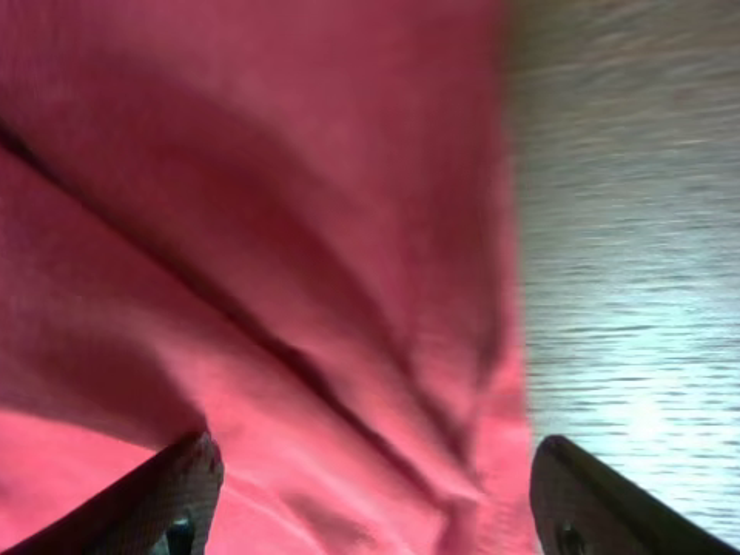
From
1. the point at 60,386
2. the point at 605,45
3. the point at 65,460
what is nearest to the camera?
the point at 605,45

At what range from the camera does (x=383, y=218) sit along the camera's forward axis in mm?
98

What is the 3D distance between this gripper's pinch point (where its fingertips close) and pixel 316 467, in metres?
0.04

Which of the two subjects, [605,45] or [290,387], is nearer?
[605,45]

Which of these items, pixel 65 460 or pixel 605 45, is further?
pixel 65 460

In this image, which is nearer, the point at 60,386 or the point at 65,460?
the point at 60,386

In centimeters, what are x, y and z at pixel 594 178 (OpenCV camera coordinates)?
(4.2, -1.8, 9.2)

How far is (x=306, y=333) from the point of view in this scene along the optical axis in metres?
0.11

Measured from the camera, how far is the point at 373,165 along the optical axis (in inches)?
3.70

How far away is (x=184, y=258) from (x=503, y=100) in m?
0.07

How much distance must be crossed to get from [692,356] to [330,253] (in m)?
0.08

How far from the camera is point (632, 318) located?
104 mm

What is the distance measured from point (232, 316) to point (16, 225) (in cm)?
5.1

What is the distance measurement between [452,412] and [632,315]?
0.04 m

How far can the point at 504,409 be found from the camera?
0.382 feet

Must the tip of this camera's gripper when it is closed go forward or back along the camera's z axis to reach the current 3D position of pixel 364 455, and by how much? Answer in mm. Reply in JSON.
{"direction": "forward", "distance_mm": 29}

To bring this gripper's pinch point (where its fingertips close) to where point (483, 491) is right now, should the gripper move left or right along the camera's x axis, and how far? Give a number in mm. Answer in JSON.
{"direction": "right", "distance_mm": 28}

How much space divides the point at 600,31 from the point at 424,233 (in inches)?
1.79

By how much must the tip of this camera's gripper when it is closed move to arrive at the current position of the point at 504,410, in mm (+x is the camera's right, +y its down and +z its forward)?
(31, -3, 22)

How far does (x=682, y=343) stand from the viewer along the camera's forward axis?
0.345ft

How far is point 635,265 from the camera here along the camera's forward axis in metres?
0.10

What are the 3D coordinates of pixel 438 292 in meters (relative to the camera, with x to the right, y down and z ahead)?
(0.014, 0.003, 0.105)

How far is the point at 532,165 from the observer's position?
0.304ft

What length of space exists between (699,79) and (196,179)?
0.304 ft

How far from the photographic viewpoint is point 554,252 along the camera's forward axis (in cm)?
10.0

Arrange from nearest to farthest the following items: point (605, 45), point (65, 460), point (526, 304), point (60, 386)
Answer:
point (605, 45), point (526, 304), point (60, 386), point (65, 460)

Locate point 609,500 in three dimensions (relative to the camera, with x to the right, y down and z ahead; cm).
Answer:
(3.2, 3.0, 6.7)
